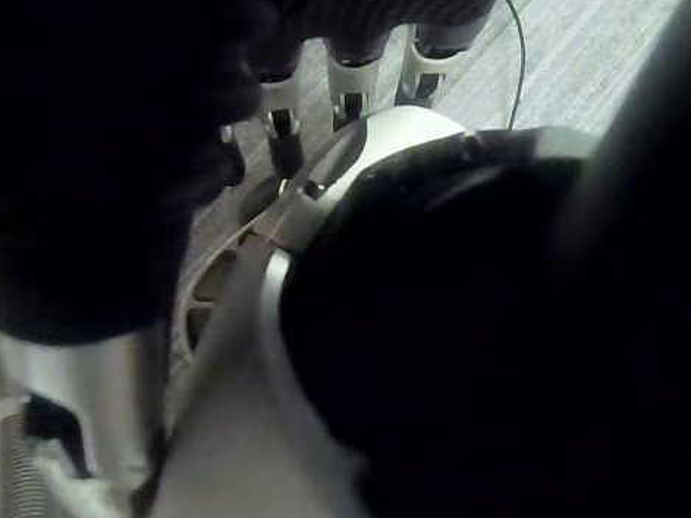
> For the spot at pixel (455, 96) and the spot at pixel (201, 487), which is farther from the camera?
the spot at pixel (455, 96)
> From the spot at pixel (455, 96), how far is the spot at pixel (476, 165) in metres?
0.604 m
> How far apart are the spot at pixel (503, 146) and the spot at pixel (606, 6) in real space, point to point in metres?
0.803 m
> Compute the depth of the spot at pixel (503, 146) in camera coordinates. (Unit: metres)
0.085 m
